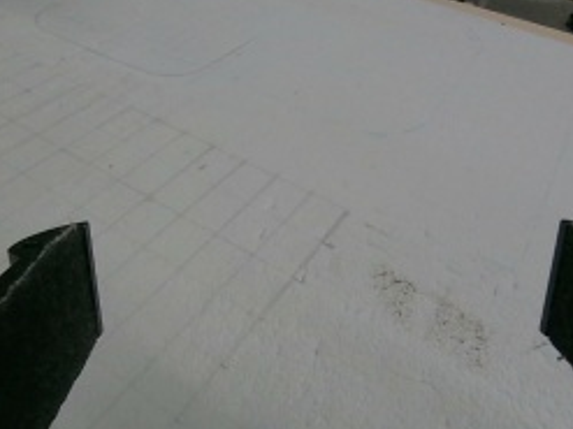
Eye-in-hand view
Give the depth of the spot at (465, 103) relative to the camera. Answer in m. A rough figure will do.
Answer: 0.31 m from the camera.
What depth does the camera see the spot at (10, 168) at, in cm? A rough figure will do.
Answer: Close to 23 cm.
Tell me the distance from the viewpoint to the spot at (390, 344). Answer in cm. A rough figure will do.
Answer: 18 cm.
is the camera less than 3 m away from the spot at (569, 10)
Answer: Yes
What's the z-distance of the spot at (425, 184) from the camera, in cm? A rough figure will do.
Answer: The spot at (425, 184) sits about 25 cm away.
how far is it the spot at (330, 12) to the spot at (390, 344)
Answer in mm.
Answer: 287 mm or so.
